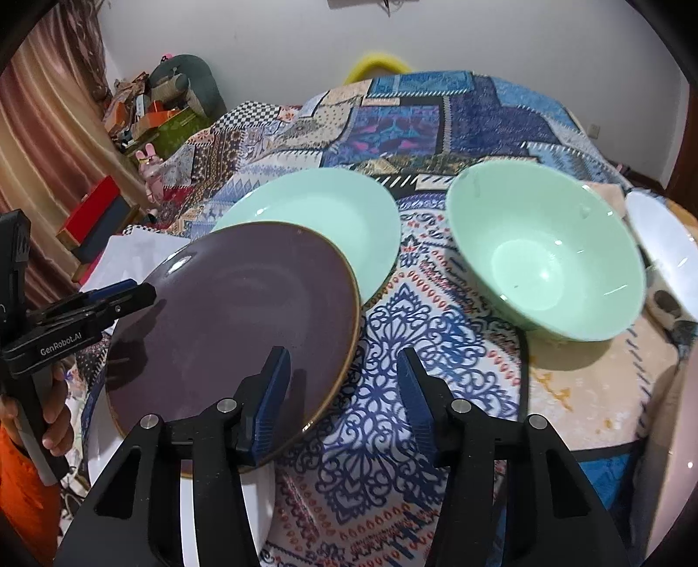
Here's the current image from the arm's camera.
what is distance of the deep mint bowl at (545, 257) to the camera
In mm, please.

around 153 millimetres

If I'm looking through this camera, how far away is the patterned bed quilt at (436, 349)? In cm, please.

around 13.2 centimetres

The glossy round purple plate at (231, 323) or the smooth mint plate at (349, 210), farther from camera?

the smooth mint plate

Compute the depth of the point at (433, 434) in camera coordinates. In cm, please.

around 6.7 centimetres

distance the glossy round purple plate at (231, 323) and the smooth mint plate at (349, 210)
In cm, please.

around 13.6 centimetres

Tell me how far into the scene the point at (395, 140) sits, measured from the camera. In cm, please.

around 40.1 centimetres

